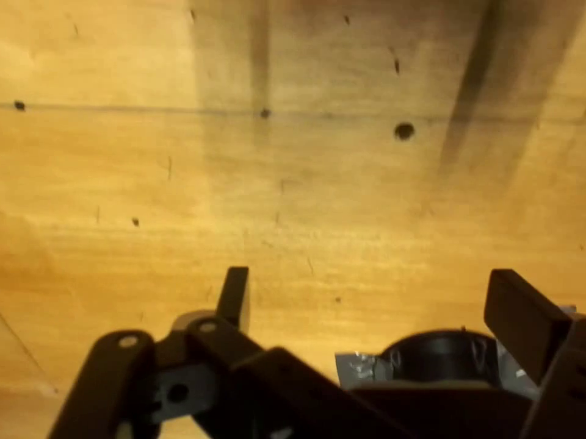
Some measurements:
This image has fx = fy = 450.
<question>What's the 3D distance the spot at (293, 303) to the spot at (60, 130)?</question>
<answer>I get 18.7 cm.</answer>
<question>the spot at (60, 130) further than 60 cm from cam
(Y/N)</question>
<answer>N</answer>
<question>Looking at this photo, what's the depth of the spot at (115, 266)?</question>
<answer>31.5 cm or so.</answer>
